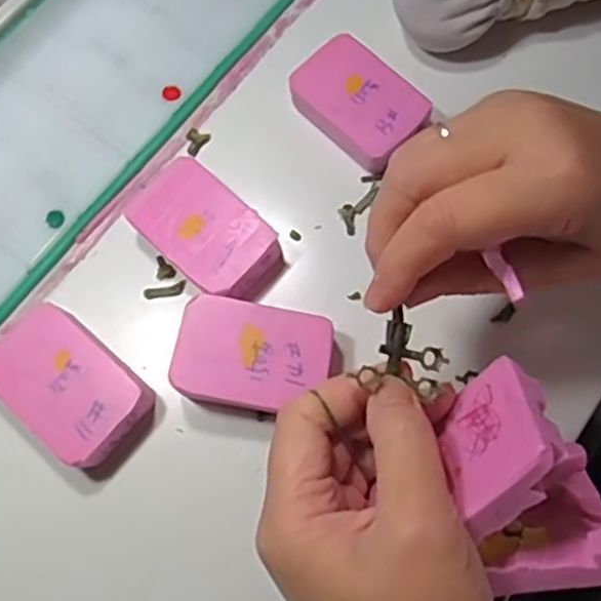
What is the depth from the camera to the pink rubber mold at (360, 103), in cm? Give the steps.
Edges: (309, 56), (405, 142)
Real size parallel to the image plane: about 7.0 cm
Size in pixels = sqrt((405 - 309)^2 + (142 - 56)^2) = 129 px
Focal length: about 670 px
Depth = focal length * real size / size in pixels = 670 * 7.0 / 129 = 36.4 cm
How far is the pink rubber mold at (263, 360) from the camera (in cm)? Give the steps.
Edges: (176, 342), (333, 373)
Real size parallel to the image plane: about 7.7 cm
Size in pixels = sqrt((333 - 176)^2 + (373 - 342)^2) = 160 px
Depth = focal length * real size / size in pixels = 670 * 7.7 / 160 = 32.2 cm
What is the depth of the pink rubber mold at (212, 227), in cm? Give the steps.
Edges: (152, 180), (266, 286)
Real size parallel to the image plane: about 7.9 cm
Size in pixels = sqrt((266 - 152)^2 + (286 - 180)^2) = 156 px
Depth = focal length * real size / size in pixels = 670 * 7.9 / 156 = 33.9 cm
